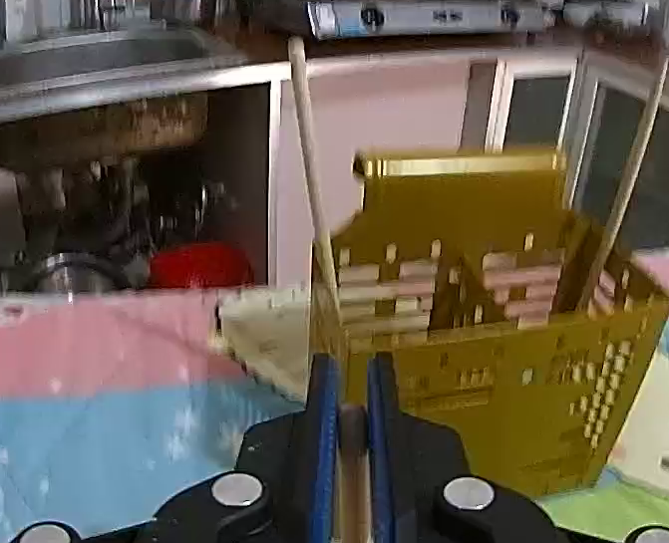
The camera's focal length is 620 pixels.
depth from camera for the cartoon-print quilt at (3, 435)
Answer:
0.304 metres
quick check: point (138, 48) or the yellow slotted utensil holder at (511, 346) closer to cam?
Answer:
the yellow slotted utensil holder at (511, 346)
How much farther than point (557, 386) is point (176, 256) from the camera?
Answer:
1.101 metres
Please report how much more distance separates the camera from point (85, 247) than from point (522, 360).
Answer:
1.078 metres
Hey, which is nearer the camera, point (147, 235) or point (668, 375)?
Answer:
point (668, 375)
